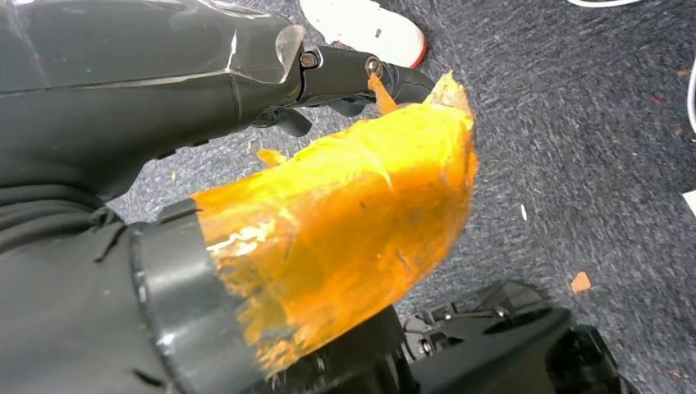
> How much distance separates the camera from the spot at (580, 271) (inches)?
The spot at (580, 271) sits about 18.9 in away.
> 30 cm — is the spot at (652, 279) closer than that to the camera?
No
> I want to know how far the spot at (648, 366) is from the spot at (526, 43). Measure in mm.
Estimated: 472 mm.
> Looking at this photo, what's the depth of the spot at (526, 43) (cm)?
Estimated at 54.1 cm.
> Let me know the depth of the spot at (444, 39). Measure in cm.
Estimated at 60.3 cm.
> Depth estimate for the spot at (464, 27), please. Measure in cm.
Depth: 58.9 cm.
